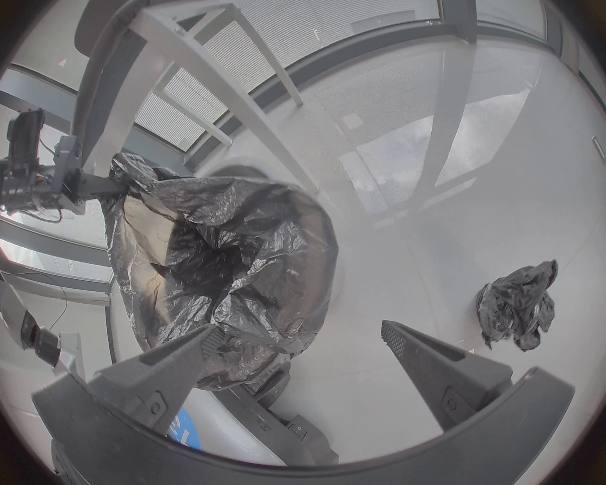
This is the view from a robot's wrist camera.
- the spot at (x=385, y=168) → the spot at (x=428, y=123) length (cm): 16
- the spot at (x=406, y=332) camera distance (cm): 7
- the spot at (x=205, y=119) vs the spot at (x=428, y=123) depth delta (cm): 24
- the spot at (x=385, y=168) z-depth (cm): 31
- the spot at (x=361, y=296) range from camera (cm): 29
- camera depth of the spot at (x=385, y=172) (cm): 31
